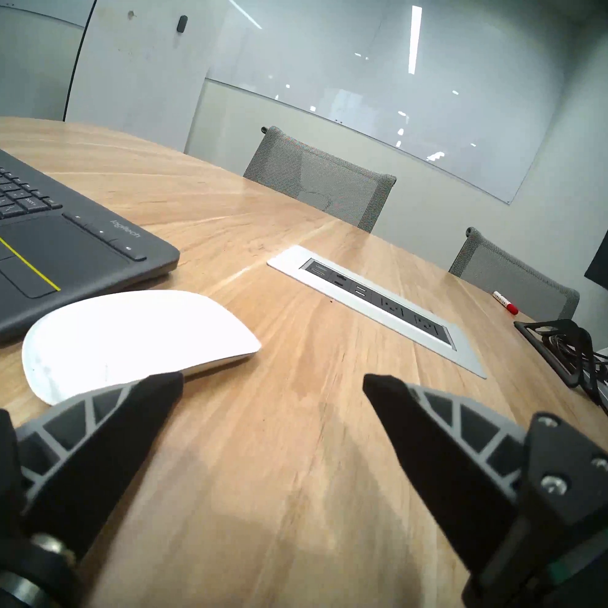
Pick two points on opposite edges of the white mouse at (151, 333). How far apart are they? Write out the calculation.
Physical size ≈ 9.7 cm
Edge pixels: (22, 362), (233, 315)
Apparent size = √((233 - 22)² + (362 - 315)²) = 216 px
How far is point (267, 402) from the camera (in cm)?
14.3
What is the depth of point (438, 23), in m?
1.816
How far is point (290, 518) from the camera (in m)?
0.097
